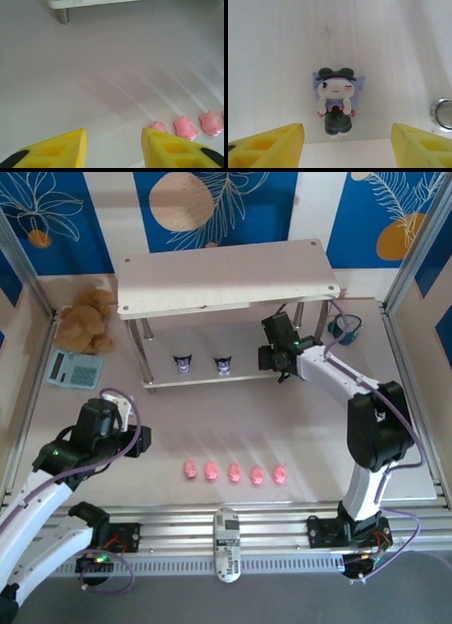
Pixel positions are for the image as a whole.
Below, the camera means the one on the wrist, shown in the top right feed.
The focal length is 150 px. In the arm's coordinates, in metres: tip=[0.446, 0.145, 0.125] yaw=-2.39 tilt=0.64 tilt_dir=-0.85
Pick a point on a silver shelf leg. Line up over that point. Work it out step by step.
Silver shelf leg: at (448, 114)
Going straight down, the gripper lands at: (347, 125)
Offset right in the picture ≈ 0.086 m
Offset up in the picture ≈ 0.009 m
Picture right, in the arm's axes = (cos(yaw), sin(yaw)) = (cos(-2.39), sin(-2.39)) = (-0.731, -0.683)
Picture up, in the arm's axes = (-sin(yaw), cos(yaw)) = (0.683, -0.731)
Move = offset right × picture right + offset up × picture up = 0.086 × (-0.731, -0.683) + 0.009 × (0.683, -0.731) = (-0.057, -0.065) m
New position = tip + move = (0.446, 0.145) + (-0.057, -0.065) = (0.389, 0.080) m
Length of the move = √((-0.057)² + (-0.065)²) = 0.086 m
Lined up to begin with (within 0.02 m)? 0.086 ≥ 0.02, so no
